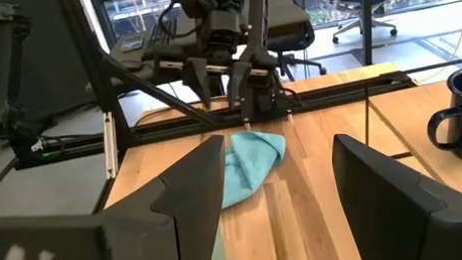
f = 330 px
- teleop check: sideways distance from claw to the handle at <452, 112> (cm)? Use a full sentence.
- The off-center distance of the handle at <452, 112> from the gripper centerline is 21.7 centimeters to the right.
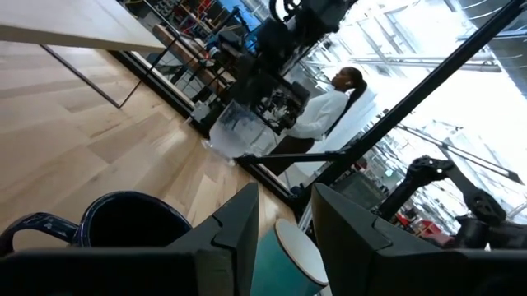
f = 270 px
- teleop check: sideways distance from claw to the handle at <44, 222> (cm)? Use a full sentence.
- The off-center distance of the handle at <44, 222> from the gripper centerline is 15.7 centimeters to the left.
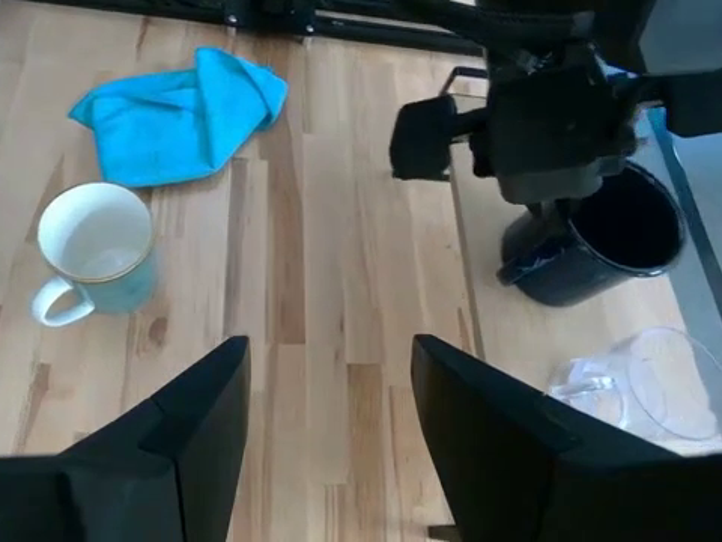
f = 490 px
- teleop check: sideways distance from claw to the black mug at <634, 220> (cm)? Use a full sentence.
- The off-center distance of the black mug at <634, 220> from the gripper centerline is 26.7 centimeters to the right.
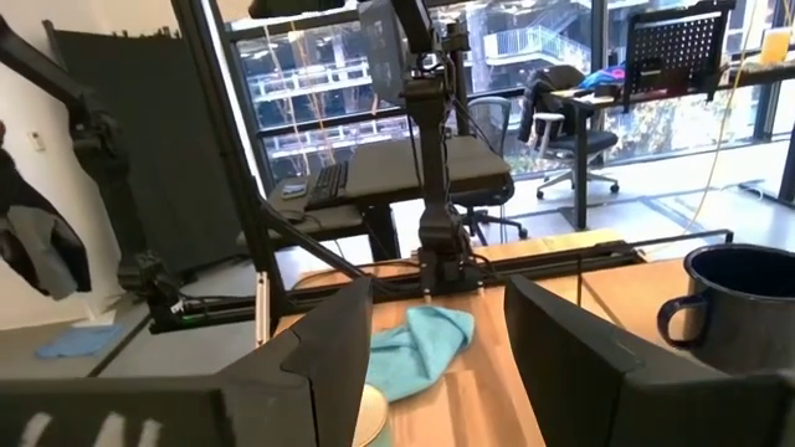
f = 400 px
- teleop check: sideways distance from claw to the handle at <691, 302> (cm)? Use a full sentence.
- The off-center distance of the handle at <691, 302> from the gripper centerline is 24.7 centimeters to the right.
